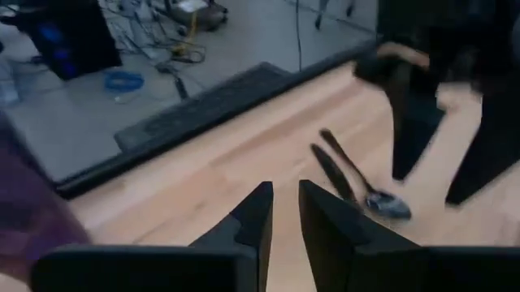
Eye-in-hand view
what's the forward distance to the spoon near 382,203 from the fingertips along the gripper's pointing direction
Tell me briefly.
Roughly 0.173 metres ahead of the tips.
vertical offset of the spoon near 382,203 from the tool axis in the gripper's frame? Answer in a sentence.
Move the gripper 0.111 metres down.
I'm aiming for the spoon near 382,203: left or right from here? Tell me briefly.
Easy: right.
